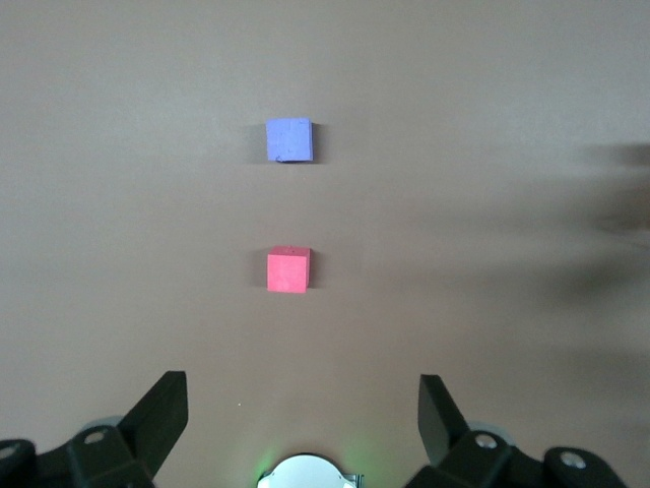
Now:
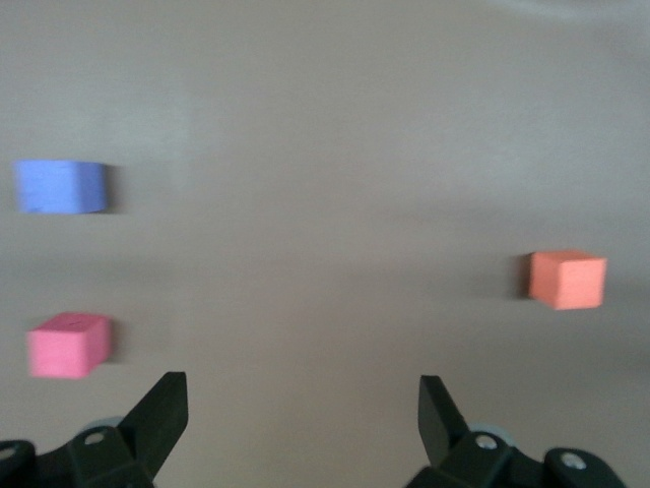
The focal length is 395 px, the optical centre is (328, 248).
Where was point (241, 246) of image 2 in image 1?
[421, 189]
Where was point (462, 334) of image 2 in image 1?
[606, 264]
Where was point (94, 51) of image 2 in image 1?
[313, 34]
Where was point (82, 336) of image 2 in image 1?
[303, 259]
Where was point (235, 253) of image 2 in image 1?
[415, 195]
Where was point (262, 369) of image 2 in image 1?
[432, 293]
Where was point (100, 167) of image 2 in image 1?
[312, 127]
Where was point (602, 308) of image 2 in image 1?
out of view
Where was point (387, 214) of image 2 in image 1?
[544, 159]
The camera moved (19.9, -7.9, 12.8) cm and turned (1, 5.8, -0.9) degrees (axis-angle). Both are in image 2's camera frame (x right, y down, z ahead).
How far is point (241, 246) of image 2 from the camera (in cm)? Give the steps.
In image 1: (421, 189)
Lens distortion: small
With the camera's turn undone = (421, 189) rotated by (-1, -5.8, 0.9) degrees = (380, 198)
Shift in x = 380 - 241 = 139 px
Pixels from centre = 380 - 328 = 52 px
Depth = (focal length · move right - pixels from centre · move ahead) / shift = (395 · 19.9 - 52 · 12.8) / 139 = (7860.5 - 665.6) / 139 = 7194.9 / 139 = 51.8 cm
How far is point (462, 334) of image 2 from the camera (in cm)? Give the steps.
In image 1: (606, 264)
Lens distortion: small
With the camera's turn undone = (606, 264) rotated by (-1, -5.8, 0.9) degrees = (550, 274)
Shift in x = 550 - 462 = 88 px
Pixels from centre = 550 - 328 = 222 px
Depth = (focal length · move right - pixels from centre · move ahead) / shift = (395 · 19.9 - 222 · 12.8) / 88 = (7860.5 - 2841.6) / 88 = 5018.9 / 88 = 57.0 cm
